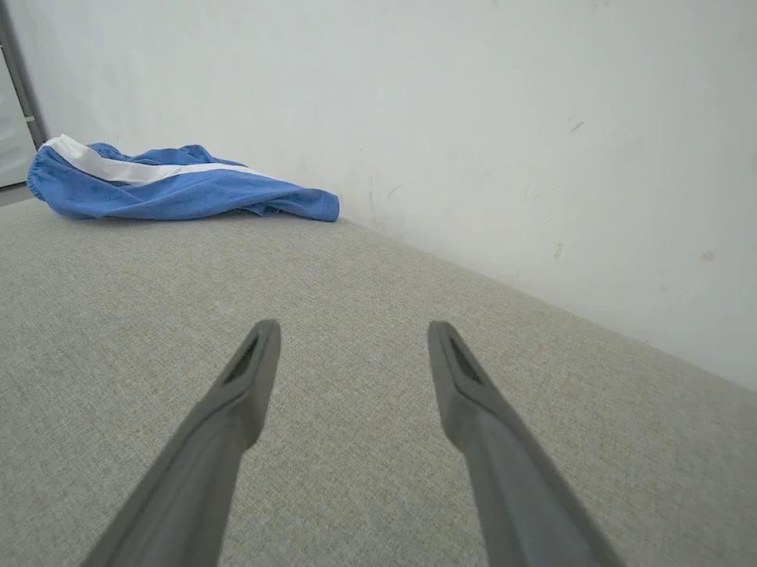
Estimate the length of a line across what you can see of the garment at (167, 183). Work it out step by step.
True size ≈ 29.8 cm
Opposite edges: (29, 173), (336, 196)
Size in the image = √((336 - 29)² + (196 - 173)²) = 308 px
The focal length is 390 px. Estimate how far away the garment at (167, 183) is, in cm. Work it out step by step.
Distance from the camera = focal length × true size / size in the image = 390 × 29.8 / 308 = 37.7 cm
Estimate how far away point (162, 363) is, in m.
0.22
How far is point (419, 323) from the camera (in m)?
0.28
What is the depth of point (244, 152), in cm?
72.6
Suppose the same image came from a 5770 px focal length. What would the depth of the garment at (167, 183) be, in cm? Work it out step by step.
Distance from the camera = focal length × true size / size in the image = 5770 × 29.8 / 308 = 558.3 cm
